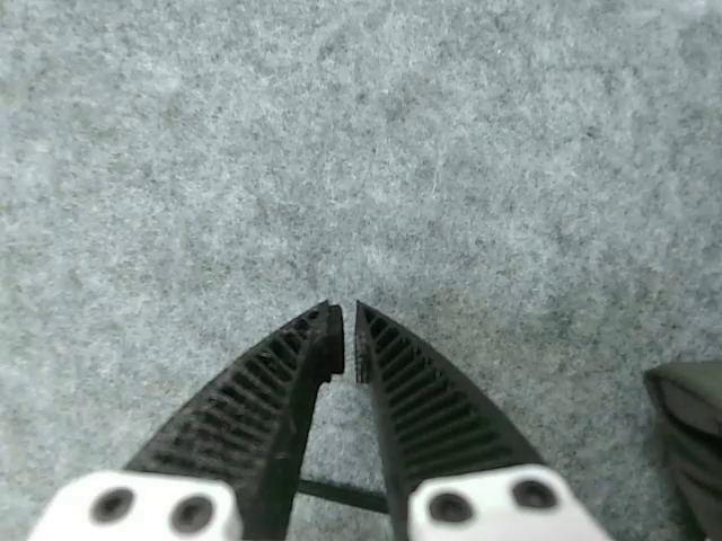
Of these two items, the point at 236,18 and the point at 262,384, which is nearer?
the point at 262,384

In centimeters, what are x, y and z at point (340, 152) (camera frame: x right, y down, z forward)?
(-0.4, -3.0, 13.9)

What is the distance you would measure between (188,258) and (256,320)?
25 mm

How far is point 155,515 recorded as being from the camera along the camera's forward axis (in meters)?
0.07

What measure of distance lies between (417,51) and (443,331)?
2.99 inches

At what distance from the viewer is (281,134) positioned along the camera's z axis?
14.0 cm

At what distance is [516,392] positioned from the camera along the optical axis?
0.451 feet

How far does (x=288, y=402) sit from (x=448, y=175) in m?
0.07

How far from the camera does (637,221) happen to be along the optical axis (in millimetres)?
137

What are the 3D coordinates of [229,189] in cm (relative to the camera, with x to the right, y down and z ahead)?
(-3.4, -2.0, 14.0)

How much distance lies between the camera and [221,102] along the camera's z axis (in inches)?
5.51

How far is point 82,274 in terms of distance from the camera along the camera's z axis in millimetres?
141

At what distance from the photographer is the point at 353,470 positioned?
13.8 cm

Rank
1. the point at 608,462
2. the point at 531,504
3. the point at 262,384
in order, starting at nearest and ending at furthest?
the point at 531,504, the point at 262,384, the point at 608,462

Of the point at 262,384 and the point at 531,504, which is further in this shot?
the point at 262,384

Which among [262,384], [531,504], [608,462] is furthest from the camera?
[608,462]

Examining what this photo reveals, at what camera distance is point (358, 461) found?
0.14 meters

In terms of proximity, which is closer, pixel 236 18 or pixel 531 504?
pixel 531 504

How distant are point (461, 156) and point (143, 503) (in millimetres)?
108

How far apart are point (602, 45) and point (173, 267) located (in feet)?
0.43

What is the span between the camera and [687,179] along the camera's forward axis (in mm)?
137

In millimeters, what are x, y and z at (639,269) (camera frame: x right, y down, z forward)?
(76, 2, 137)

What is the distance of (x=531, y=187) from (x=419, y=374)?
0.06 metres
